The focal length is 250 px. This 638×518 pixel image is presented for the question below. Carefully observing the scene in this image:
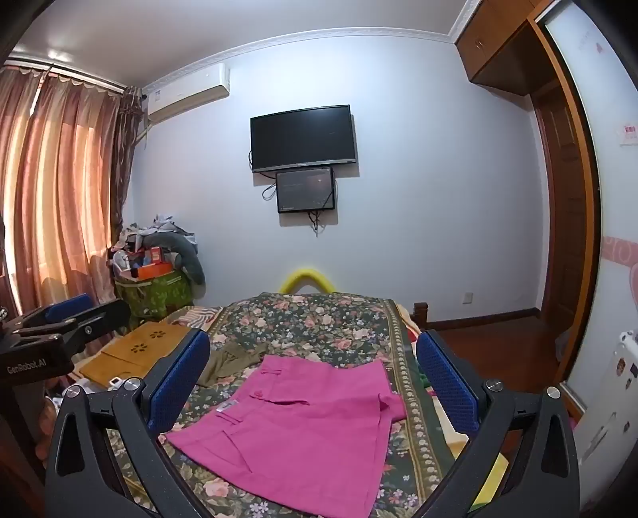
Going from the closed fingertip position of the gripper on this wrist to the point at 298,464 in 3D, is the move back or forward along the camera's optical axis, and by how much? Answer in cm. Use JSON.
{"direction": "forward", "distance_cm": 13.5}

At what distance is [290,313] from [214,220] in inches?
48.45

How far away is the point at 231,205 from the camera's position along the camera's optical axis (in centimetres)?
178.9

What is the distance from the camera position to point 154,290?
4.963 ft

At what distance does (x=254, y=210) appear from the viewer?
177.1 centimetres

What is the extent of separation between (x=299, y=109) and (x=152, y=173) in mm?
1465

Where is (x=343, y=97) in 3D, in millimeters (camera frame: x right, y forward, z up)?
(233, 1500, 1234)

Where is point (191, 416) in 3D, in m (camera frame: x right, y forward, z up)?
(-0.235, 0.374, -0.298)

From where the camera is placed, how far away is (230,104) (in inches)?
63.85

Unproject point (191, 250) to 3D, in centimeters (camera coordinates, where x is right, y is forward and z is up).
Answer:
(-95.4, 179.7, 11.9)

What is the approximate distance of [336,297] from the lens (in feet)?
3.504

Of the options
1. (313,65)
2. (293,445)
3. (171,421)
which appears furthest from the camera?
(313,65)

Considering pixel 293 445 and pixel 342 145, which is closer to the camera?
pixel 293 445

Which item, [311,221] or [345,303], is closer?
[345,303]

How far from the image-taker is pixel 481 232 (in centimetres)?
155.5

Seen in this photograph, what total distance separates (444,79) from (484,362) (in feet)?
6.999

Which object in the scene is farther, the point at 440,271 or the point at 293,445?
the point at 440,271

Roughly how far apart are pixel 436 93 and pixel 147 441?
85.20 inches

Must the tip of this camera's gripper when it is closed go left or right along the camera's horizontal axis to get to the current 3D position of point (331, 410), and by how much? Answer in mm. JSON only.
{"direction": "right", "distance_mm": 35}

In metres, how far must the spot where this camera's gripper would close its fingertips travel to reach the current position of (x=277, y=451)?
0.292

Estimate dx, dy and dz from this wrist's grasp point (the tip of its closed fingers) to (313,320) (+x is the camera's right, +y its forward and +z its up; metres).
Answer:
(0.004, 0.805, -0.178)

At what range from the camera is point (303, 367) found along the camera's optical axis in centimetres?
58.5

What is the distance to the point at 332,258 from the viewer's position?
175.8cm

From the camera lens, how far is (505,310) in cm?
164.4

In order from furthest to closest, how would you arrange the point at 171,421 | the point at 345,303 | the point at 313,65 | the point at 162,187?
1. the point at 162,187
2. the point at 313,65
3. the point at 345,303
4. the point at 171,421

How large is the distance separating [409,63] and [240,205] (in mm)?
1796

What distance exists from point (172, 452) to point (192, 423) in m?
0.091
